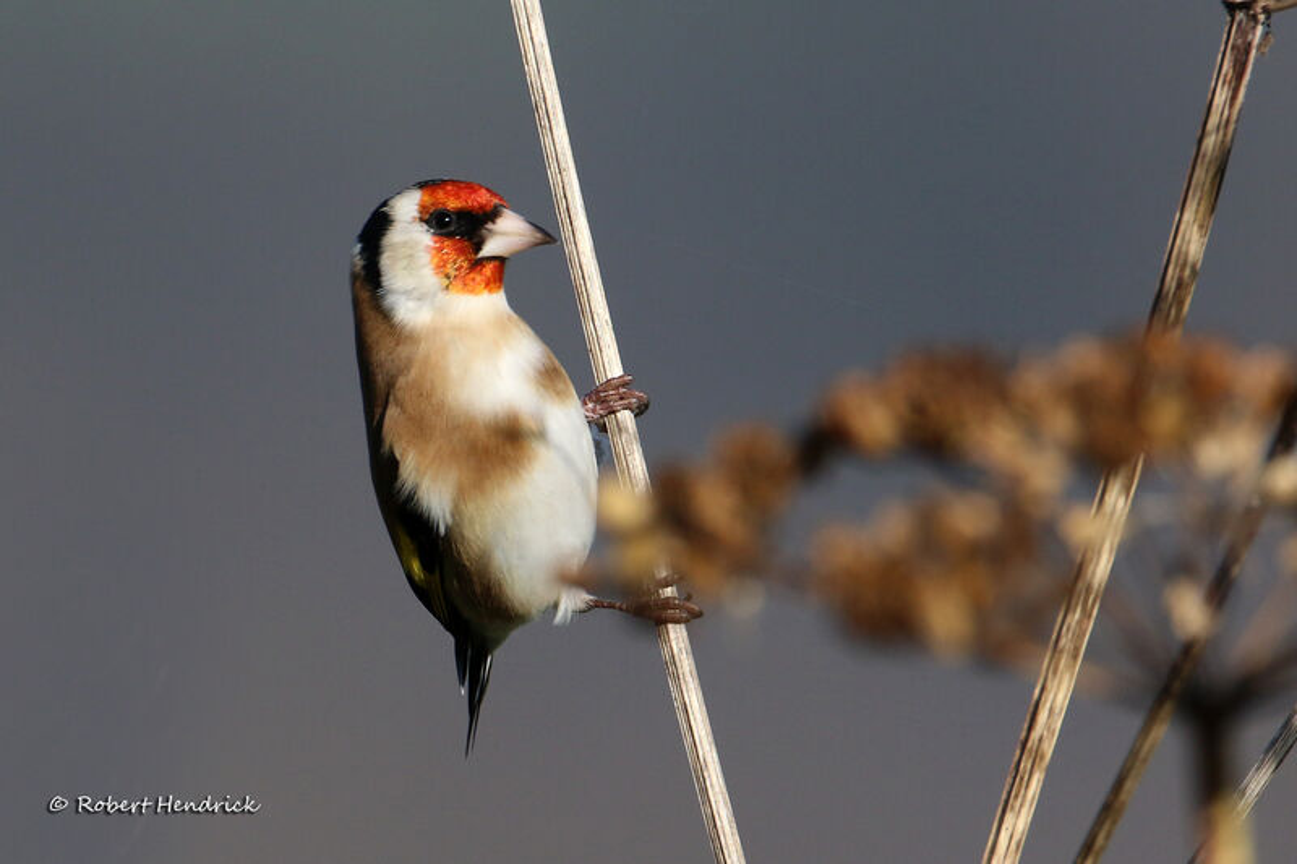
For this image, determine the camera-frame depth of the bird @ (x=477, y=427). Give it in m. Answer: From the viewpoint of this photo, the bird @ (x=477, y=427) is 0.374 metres away.
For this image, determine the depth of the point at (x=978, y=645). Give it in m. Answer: From the viewpoint of this photo, the point at (x=978, y=645) is 0.216 metres away.
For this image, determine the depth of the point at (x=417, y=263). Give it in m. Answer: From the viewpoint of this photo, the point at (x=417, y=263) is 0.393 metres away.
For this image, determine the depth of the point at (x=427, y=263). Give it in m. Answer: From the viewpoint of this photo, the point at (x=427, y=263) is 0.392 metres away.
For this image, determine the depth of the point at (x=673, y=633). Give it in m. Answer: From the viewpoint of this photo, the point at (x=673, y=633) is 0.314 metres away.
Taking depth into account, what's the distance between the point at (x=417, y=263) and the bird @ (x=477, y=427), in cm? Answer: Straight-line distance, the point at (x=417, y=263) to the bird @ (x=477, y=427): 4.0 centimetres.
